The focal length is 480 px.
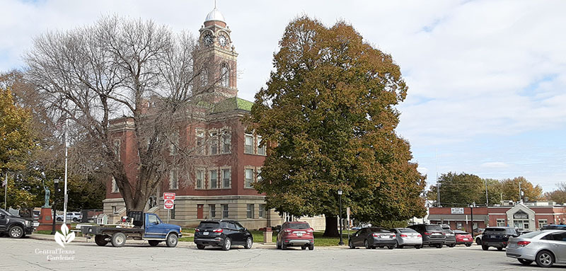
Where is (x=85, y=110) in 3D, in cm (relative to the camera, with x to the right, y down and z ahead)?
(-1405, -176, 3412)

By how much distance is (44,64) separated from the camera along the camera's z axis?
33250mm

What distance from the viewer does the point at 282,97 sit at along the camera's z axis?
127 feet

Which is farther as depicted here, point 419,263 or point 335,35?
point 335,35

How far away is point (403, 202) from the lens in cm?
3622

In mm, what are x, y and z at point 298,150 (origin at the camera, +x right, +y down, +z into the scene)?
(1172, 1094, 35344)

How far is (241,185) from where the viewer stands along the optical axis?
158ft

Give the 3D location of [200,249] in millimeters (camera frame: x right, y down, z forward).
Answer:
(-4412, 6097, 25703)

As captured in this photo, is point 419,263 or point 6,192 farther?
point 6,192

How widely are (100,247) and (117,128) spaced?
31031 millimetres

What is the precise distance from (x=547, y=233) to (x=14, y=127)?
44.1 metres

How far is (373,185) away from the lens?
34.8m

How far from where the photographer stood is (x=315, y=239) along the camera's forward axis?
35125 mm

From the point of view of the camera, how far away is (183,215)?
48938 mm

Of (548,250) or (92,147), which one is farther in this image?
(92,147)

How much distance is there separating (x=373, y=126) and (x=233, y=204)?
58.1ft

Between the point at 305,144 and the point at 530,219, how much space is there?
57.3 m

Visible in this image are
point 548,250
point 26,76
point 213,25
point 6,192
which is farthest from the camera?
point 213,25

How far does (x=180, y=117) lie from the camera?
35.7m

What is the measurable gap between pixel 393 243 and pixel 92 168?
20818 mm

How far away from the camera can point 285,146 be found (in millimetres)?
37438

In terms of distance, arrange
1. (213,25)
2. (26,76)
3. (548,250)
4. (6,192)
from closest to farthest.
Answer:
(548,250), (26,76), (6,192), (213,25)

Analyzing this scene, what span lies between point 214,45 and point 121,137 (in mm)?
17372
